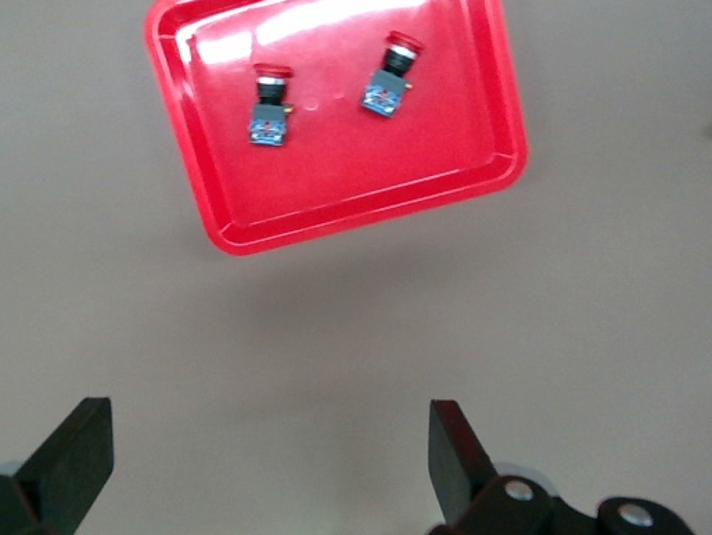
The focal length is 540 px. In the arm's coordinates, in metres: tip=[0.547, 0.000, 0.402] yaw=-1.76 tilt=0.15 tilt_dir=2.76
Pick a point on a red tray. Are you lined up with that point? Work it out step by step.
Red tray: pixel (344, 196)
Where the gripper would land: (307, 175)
Offset right in the image ≈ 0.038 m
Offset up in the image ≈ -0.023 m
Image right, in the arm's axes = (cos(yaw), sin(yaw)) = (cos(-1.76), sin(-1.76)) = (-0.188, -0.982)
Image up, in the arm's axes = (-sin(yaw), cos(yaw)) = (0.982, -0.188)
Move = offset right × image right + offset up × image up = 0.038 × (-0.188, -0.982) + (-0.023) × (0.982, -0.188) = (-0.030, -0.033) m
Goal = tip + move = (0.547, 0.000) + (-0.030, -0.033) = (0.517, -0.033) m
Distance to move = √((-0.030)² + (-0.033)²) = 0.045 m
Lined up (within 0.02 m)? 0.045 ≥ 0.02, so no
